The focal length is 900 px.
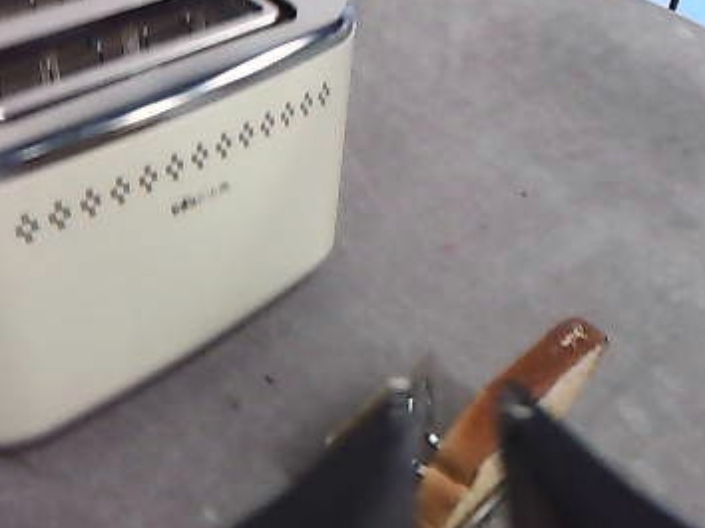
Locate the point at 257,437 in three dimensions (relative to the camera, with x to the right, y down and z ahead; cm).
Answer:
(-4.9, 9.0, 48.6)

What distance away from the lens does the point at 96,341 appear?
17.31 inches

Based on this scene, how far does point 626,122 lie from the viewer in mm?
739

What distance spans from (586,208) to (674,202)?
0.243ft

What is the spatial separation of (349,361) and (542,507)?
1.427ft

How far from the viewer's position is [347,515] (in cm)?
9.3

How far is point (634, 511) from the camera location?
91 mm

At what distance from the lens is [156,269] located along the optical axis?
439 millimetres

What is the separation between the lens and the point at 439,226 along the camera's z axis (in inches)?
24.44

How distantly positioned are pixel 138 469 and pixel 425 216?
260mm

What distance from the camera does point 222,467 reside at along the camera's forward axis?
471mm

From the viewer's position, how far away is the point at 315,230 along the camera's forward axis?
53.0cm

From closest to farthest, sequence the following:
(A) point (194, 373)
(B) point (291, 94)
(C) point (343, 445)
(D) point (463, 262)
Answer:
(C) point (343, 445)
(B) point (291, 94)
(A) point (194, 373)
(D) point (463, 262)

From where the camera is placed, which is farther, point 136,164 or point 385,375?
point 385,375

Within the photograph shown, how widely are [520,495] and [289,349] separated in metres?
0.428

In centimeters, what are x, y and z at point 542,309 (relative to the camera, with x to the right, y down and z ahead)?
(12.1, 3.0, 57.1)

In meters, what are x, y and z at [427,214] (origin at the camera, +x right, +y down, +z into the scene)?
(0.052, -0.035, 0.629)

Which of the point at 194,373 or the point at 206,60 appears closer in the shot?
the point at 206,60

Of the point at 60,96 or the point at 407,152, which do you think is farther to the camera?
the point at 407,152

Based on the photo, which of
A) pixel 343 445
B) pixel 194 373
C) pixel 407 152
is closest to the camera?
pixel 343 445

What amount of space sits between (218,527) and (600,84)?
1.704ft

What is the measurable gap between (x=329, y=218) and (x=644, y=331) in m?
0.213

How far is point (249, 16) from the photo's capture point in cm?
45.0
